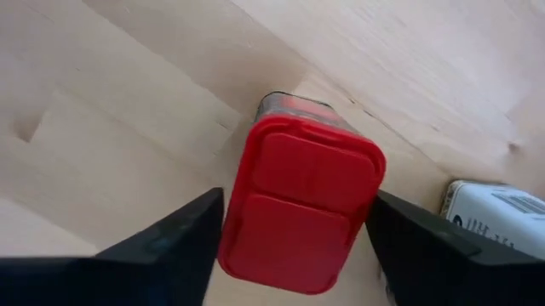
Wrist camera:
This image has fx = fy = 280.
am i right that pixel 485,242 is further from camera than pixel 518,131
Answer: No.
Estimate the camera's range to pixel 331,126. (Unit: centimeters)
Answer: 9.0cm.
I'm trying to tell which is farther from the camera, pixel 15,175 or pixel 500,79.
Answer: Pixel 15,175.
